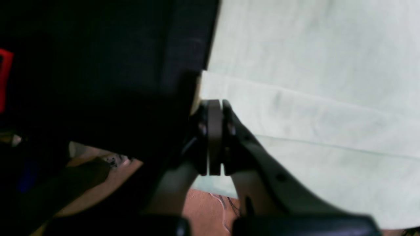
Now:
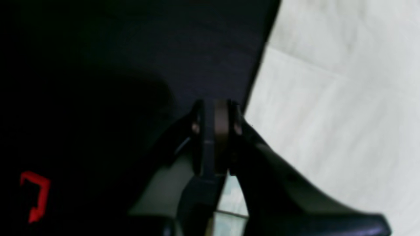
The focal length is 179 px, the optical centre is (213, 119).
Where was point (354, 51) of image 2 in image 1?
out of view
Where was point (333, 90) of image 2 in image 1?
out of view
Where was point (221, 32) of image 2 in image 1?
out of view
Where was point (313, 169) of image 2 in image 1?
[311, 9]
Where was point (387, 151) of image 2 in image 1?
out of view
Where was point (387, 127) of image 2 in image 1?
out of view
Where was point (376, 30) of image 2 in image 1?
out of view
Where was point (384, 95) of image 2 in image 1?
out of view
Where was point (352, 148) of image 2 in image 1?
out of view
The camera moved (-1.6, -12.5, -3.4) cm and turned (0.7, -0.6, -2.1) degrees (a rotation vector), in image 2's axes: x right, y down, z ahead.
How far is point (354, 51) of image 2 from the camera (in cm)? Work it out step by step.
Match in image 1: out of view, so can't triangulate
Depth ≈ 14.9 cm
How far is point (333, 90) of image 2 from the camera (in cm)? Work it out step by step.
Match in image 1: out of view, so can't triangulate
Depth ≈ 15.5 cm
